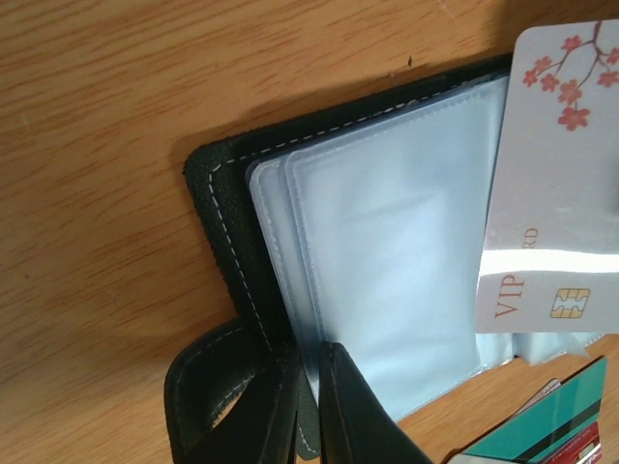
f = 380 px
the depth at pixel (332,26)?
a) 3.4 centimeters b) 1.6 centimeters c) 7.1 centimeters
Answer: c) 7.1 centimeters
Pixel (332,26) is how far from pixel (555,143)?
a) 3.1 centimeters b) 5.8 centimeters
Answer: b) 5.8 centimeters
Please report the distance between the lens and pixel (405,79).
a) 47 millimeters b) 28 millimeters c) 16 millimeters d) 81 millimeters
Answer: d) 81 millimeters
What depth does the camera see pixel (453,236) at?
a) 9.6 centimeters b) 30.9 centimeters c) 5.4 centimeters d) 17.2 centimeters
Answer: a) 9.6 centimeters
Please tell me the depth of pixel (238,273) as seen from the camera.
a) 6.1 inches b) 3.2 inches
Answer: b) 3.2 inches
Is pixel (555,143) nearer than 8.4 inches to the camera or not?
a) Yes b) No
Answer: a) Yes
